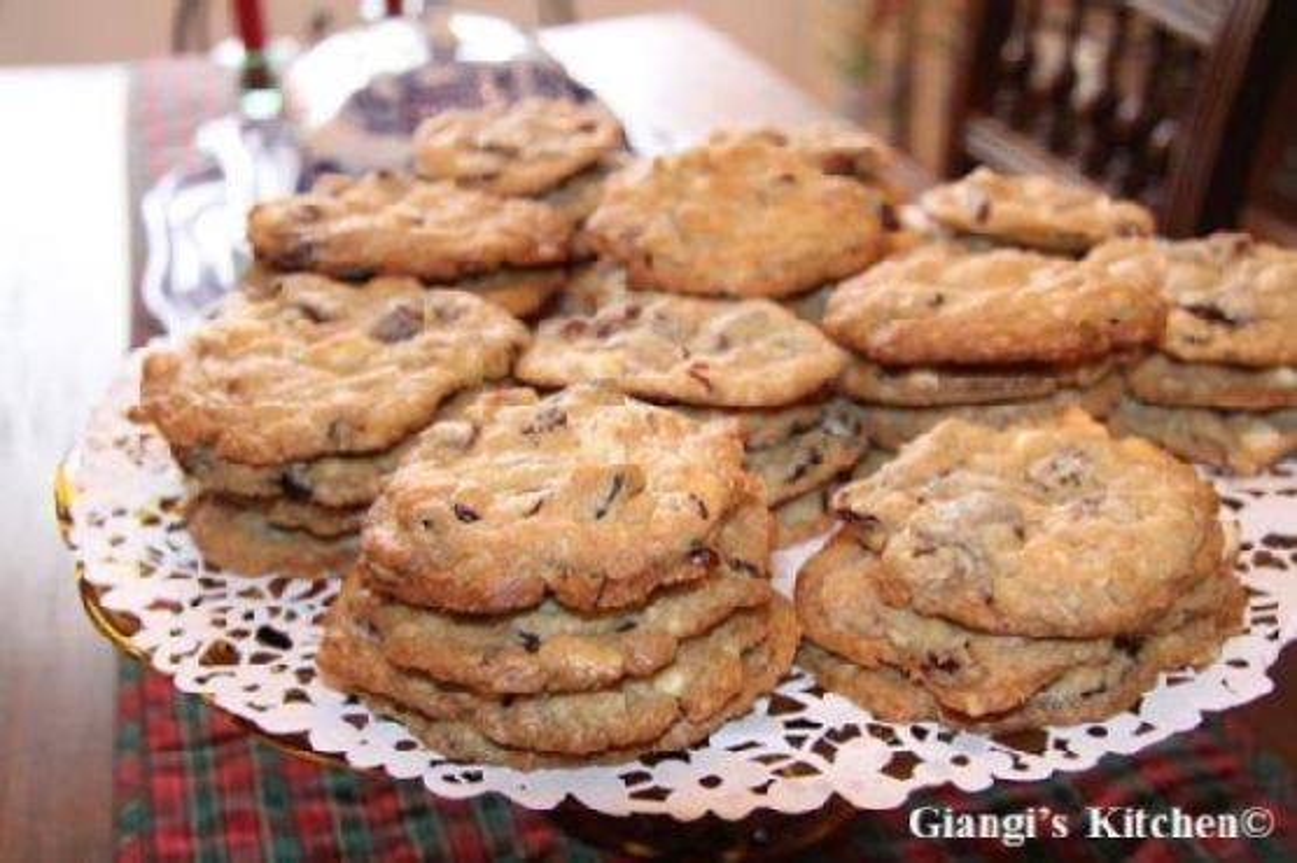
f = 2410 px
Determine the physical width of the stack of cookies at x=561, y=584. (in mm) 81 mm
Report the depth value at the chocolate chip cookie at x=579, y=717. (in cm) 43.8 cm
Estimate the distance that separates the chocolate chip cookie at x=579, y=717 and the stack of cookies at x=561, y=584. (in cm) 2.5 cm
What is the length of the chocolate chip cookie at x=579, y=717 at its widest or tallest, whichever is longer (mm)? 83 mm
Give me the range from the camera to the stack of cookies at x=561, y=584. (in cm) 43.3 cm
